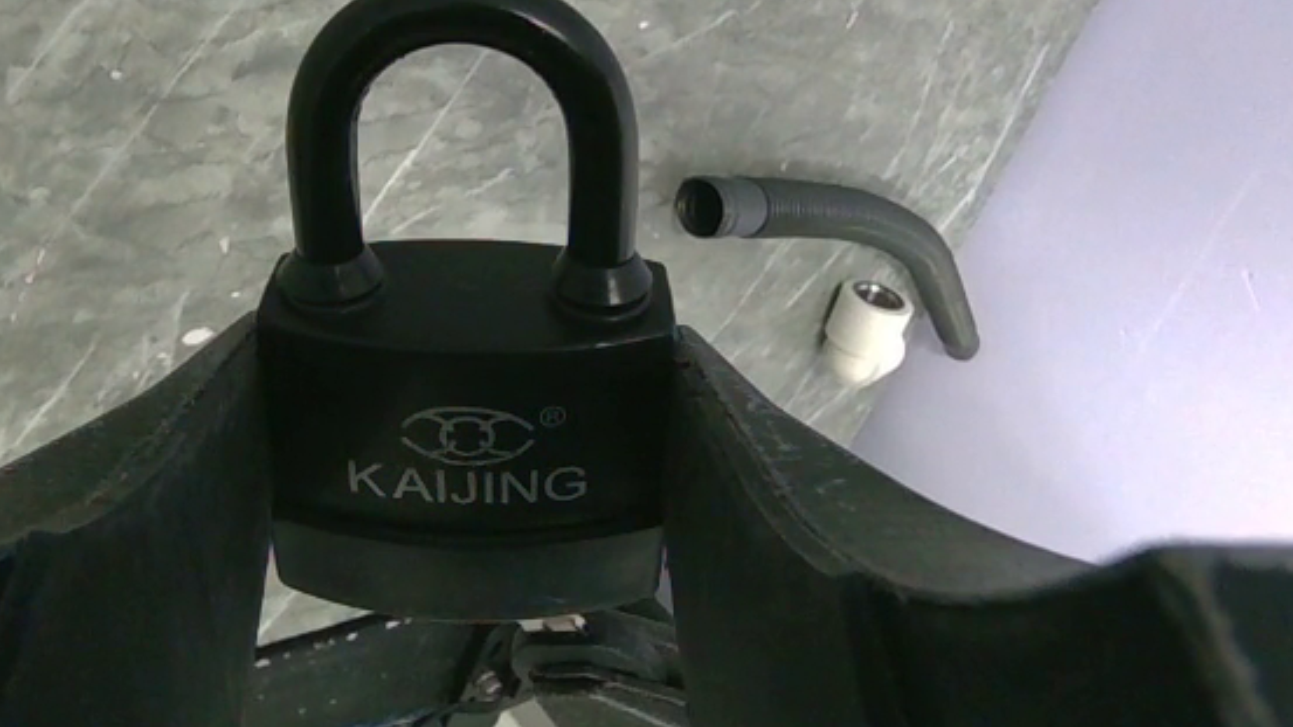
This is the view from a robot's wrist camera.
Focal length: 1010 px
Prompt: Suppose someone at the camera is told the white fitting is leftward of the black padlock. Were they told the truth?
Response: No.

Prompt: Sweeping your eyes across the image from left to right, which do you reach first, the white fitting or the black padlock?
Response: The black padlock.

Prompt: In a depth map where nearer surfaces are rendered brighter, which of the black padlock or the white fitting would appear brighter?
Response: The black padlock.

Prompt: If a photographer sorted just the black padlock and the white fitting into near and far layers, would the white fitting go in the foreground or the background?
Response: The background.

